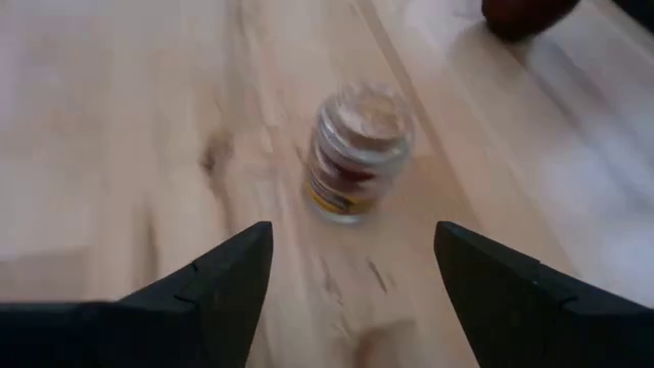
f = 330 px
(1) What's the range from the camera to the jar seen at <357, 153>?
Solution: ~4.9 inches
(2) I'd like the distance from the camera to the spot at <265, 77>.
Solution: ~8.3 inches
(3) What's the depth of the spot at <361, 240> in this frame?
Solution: ~6.3 inches
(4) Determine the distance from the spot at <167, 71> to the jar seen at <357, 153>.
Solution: ~5.7 inches
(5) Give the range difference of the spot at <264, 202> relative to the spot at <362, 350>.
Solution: ~1.2 inches
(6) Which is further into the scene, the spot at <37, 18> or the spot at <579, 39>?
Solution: the spot at <579, 39>
